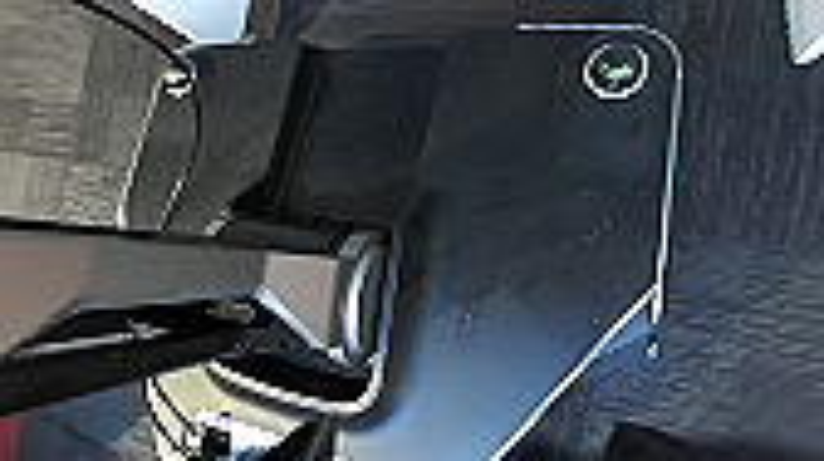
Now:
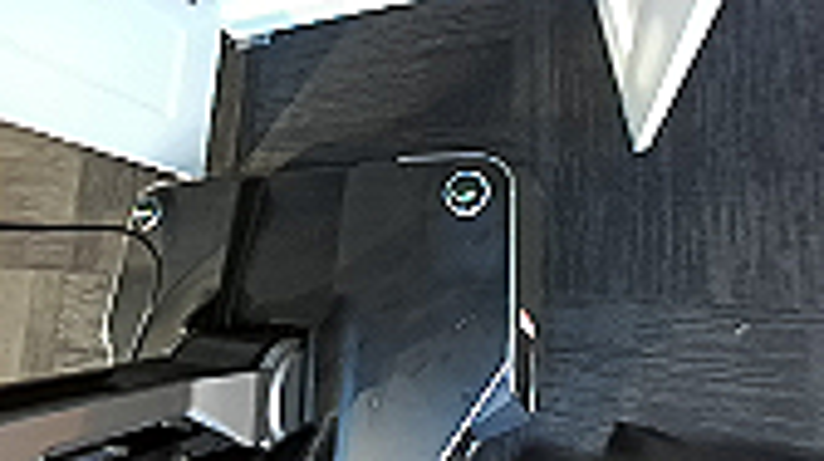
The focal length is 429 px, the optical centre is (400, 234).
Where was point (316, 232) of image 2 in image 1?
[393, 117]
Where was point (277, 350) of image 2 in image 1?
[358, 237]
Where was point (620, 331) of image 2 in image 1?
[725, 281]
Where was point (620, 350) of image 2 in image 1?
[721, 303]
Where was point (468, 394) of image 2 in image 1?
[600, 319]
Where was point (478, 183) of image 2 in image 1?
[635, 57]
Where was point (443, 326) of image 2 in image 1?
[568, 235]
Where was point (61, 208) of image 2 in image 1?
[65, 89]
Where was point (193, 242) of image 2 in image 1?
[237, 115]
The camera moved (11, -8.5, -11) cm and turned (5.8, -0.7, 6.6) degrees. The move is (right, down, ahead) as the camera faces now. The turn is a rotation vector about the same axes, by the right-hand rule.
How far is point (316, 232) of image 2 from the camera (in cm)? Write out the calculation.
In image 1: (393, 117)
Lens distortion: small
Without the rotation = (393, 117) rotated by (-5.8, 0.7, -6.6) degrees = (388, 164)
Shift in x = 388 - 316 = 72 px
Pixels from centre = 388 - 400 = -12 px
Depth = (focal length * move right - pixels from centre * move ahead) / shift = (429 * 11 - (-12) * (-11)) / 72 = (4719 - 132) / 72 = 4587 / 72 = 63.7 cm
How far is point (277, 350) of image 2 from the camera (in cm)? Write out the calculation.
In image 1: (358, 237)
Lens distortion: small
Without the rotation = (358, 237) rotated by (-5.8, 0.7, -6.6) degrees = (366, 285)
Shift in x = 366 - 277 = 89 px
Pixels from centre = 366 - 400 = -34 px
Depth = (focal length * move right - pixels from centre * move ahead) / shift = (429 * 11 - (-34) * (-11)) / 89 = (4719 - 374) / 89 = 4345 / 89 = 48.8 cm
